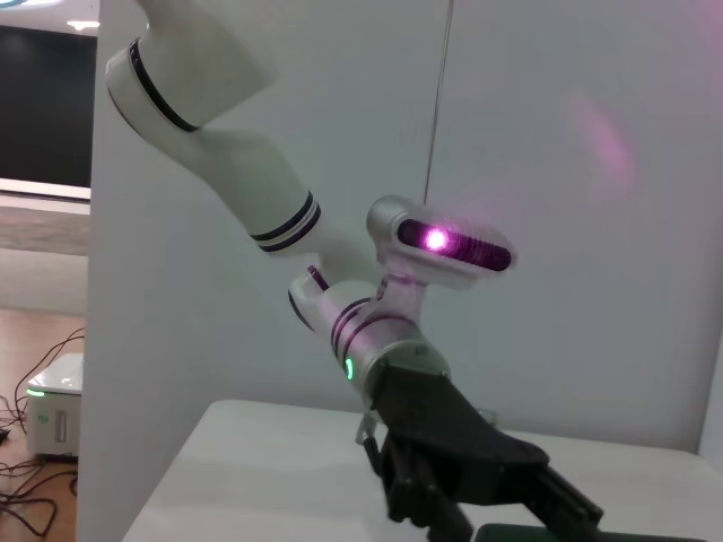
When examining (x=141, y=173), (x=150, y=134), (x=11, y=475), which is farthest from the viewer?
(x=11, y=475)

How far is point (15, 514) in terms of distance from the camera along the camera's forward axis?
1792 millimetres

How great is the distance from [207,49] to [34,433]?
6.633 ft

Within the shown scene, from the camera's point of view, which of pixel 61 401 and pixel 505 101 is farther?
pixel 61 401

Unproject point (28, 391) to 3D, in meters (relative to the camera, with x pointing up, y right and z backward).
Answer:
(-0.354, -1.014, -2.060)

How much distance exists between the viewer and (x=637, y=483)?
0.72m

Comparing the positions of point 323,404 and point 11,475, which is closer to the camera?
point 323,404

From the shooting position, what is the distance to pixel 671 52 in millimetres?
753

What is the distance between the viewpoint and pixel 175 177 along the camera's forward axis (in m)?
0.75

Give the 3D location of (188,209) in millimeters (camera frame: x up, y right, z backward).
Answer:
(70, -200, -757)

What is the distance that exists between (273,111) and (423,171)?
17.5 centimetres

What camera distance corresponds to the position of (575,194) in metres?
0.78

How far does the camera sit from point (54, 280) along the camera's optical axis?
3798 millimetres

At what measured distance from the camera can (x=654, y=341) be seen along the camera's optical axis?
821mm

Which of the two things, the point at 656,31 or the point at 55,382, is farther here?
the point at 55,382

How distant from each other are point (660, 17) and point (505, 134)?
0.20m

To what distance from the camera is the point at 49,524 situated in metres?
1.78

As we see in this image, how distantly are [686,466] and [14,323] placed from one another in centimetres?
309.1

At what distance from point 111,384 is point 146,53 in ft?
1.64

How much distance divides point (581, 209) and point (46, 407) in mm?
1831

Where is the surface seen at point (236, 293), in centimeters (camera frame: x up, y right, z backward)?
(-2.3, -15.1, -78.1)

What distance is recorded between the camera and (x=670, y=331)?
819 mm

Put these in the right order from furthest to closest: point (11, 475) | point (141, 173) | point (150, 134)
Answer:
1. point (11, 475)
2. point (141, 173)
3. point (150, 134)
